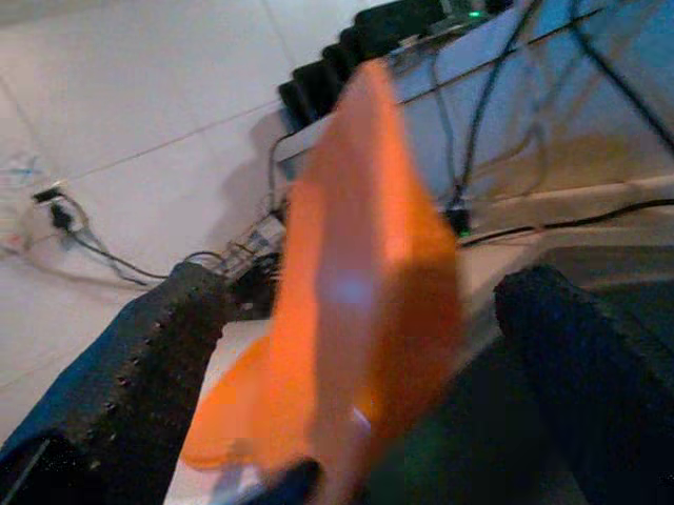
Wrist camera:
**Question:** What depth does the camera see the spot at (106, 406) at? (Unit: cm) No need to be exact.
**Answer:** 6

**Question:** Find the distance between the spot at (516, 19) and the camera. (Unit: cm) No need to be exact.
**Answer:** 39

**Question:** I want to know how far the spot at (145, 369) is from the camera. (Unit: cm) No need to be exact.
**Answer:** 7

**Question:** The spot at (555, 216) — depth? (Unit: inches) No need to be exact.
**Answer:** 19

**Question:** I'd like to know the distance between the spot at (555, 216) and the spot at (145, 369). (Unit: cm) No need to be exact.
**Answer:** 51

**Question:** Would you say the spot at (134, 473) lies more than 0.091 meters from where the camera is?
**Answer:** no

